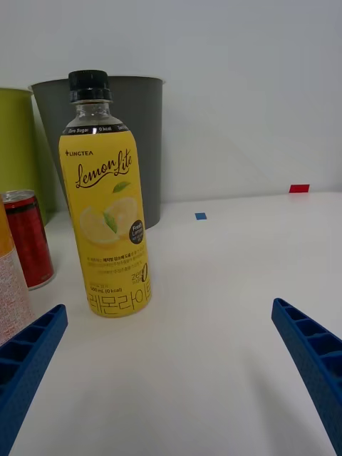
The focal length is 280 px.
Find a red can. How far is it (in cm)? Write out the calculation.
Location: (23, 212)
Endpoints: (17, 191), (41, 285)
Span in pixels = √((41 - 17)² + (285 - 191)²) = 97 px
Real span ≈ 10.9 cm
Distance from the camera = focal length × real span / span in pixels = 280 × 10.9 / 97 = 31.5 cm
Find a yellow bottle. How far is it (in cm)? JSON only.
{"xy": [100, 167], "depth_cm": 20.9}
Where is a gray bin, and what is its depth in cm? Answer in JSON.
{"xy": [140, 105], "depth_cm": 38.6}
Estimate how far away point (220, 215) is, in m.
0.52
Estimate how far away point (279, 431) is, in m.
0.16
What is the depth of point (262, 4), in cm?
47.7
